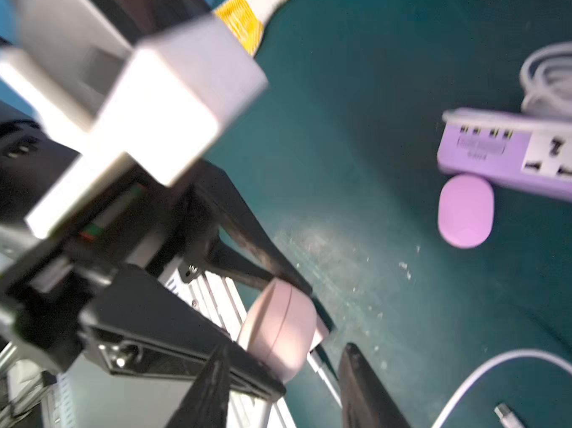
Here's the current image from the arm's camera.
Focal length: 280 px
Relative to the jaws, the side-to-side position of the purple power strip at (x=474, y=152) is 0.169 m to the right.
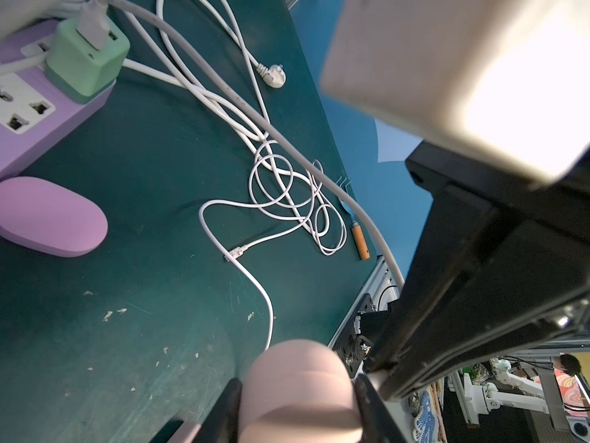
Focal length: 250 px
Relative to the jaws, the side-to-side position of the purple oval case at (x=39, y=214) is 0.161 m to the left.
